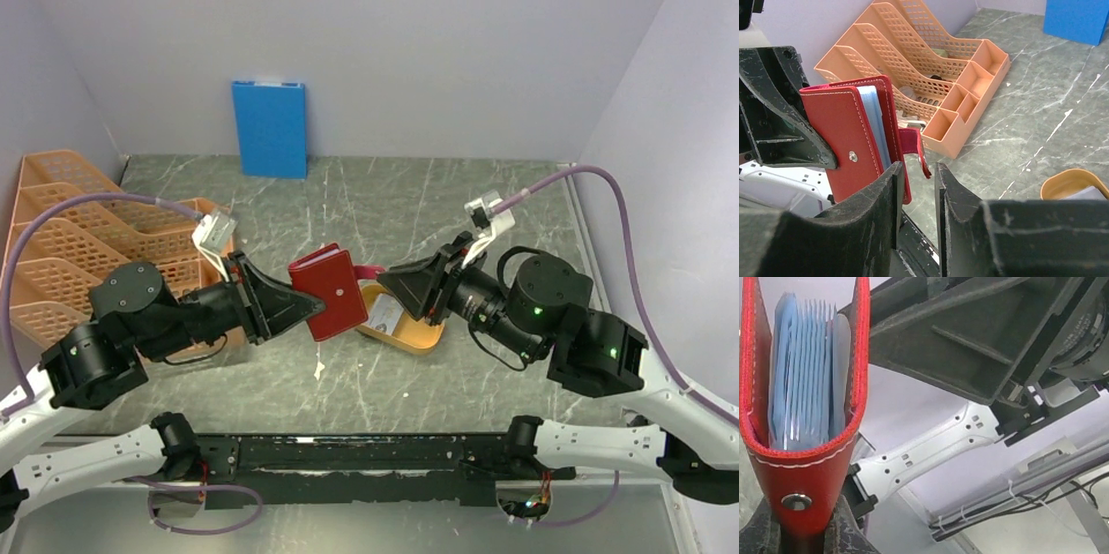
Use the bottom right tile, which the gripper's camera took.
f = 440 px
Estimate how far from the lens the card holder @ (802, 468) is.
about 8.8 cm

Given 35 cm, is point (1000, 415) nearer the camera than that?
no

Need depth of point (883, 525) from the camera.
about 80.1 cm

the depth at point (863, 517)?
about 61.1 cm

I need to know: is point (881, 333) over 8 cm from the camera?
yes

